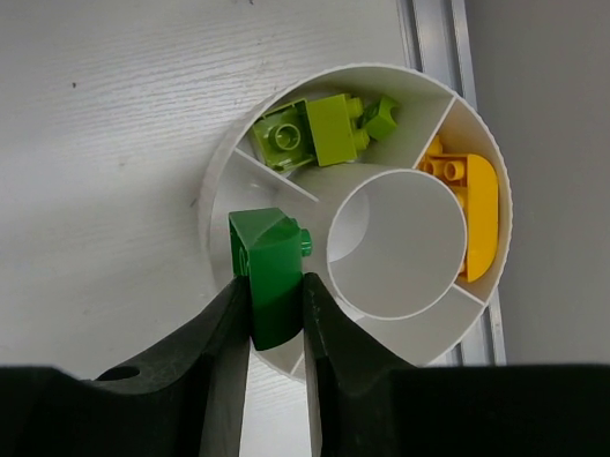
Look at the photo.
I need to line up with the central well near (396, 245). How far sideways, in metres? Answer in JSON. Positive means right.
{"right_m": 0.059}
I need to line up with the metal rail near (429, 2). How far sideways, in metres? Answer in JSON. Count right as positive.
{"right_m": 0.100}
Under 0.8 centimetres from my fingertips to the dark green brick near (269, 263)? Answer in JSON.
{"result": false}
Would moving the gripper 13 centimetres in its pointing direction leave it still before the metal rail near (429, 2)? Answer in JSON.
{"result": true}
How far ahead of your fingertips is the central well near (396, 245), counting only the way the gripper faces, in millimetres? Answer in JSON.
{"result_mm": 63}
